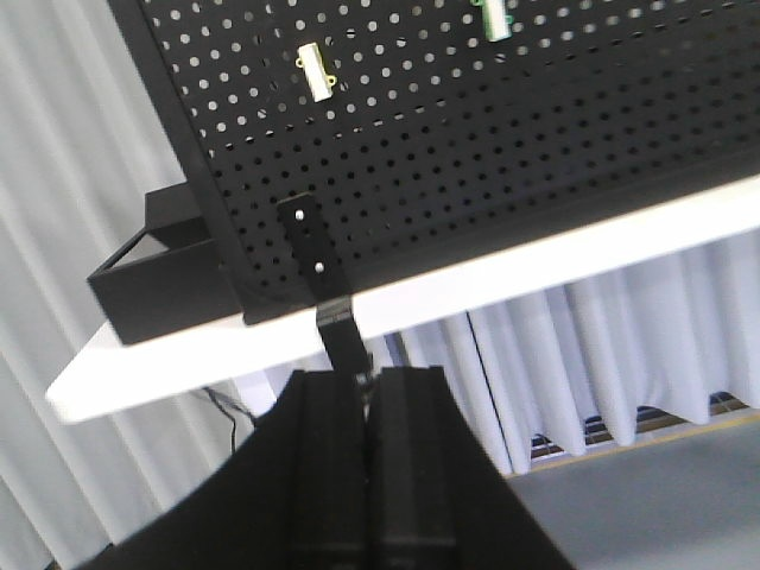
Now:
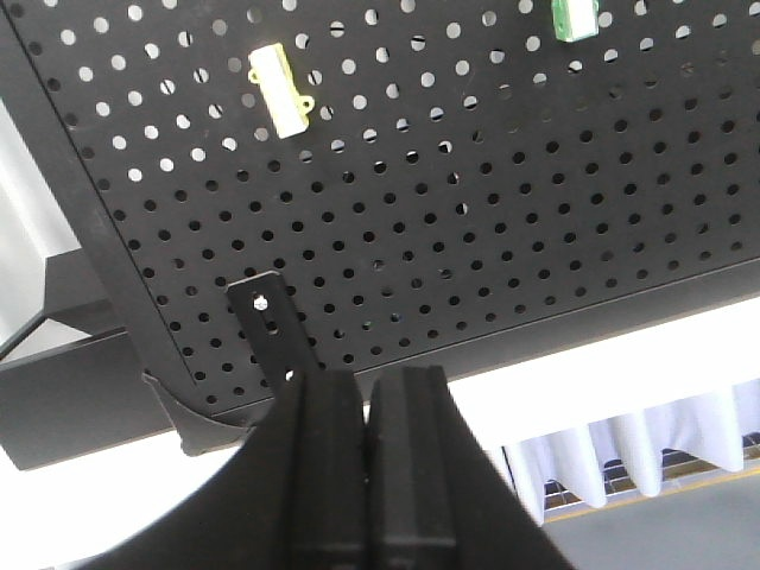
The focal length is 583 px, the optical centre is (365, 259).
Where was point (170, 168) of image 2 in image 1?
[244, 122]
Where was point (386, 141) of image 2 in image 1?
[381, 105]
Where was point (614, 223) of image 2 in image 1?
[531, 160]
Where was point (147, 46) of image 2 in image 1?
[233, 44]
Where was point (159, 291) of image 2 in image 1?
[233, 206]
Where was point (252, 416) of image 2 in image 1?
[291, 295]
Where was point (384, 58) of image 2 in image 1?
[380, 52]
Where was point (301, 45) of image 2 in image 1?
[328, 43]
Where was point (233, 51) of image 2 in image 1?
[286, 47]
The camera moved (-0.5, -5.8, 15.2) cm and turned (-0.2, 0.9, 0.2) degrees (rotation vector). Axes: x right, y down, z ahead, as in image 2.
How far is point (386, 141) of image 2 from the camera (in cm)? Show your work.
In image 1: (381, 105)
Lens distortion: small
With the camera's turn undone = (381, 105) rotated by (0.2, -0.9, -0.2) degrees = (371, 103)
Disparity in y = 103 - 141 = -38 px
Pixels from centre = 103 - 259 = -156 px
Depth = (focal length * move down - pixels from centre * move ahead) / disparity = (583 * (-5.8) - (-156) * 15.2) / (-38) = (-3381.4 - (-2371.2)) / (-38) = -1010.2 / (-38) = 26.6 cm
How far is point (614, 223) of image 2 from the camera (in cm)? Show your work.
In image 1: (531, 160)
Lens distortion: small
With the camera's turn undone = (531, 160) rotated by (0.2, -0.9, -0.2) degrees = (521, 158)
Disparity in x = 521 - 614 = -93 px
Pixels from centre = 521 - 365 = 156 px
Depth = (focal length * move right - pixels from centre * move ahead) / disparity = (583 * (-0.5) - 156 * 15.2) / (-93) = (-291.5 - 2371.2) / (-93) = -2662.7 / (-93) = 28.6 cm
